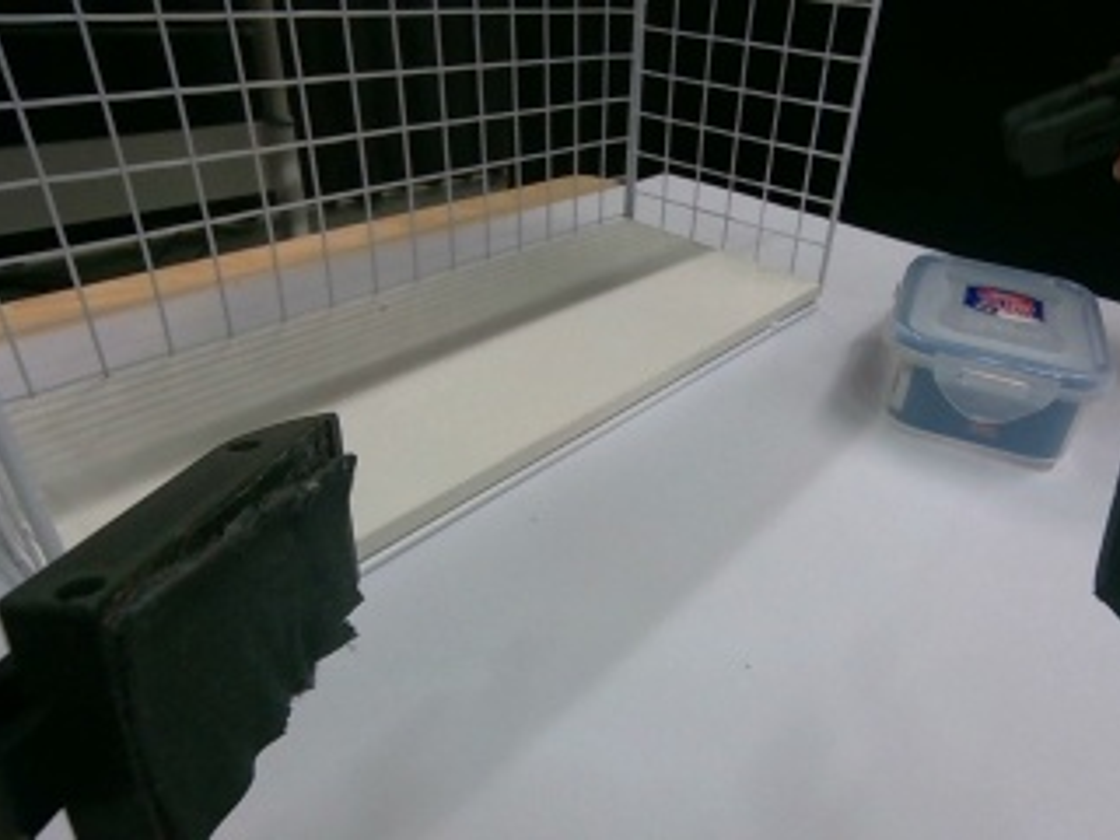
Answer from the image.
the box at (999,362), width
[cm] 9.1 cm.
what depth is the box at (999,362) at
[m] 0.318 m.
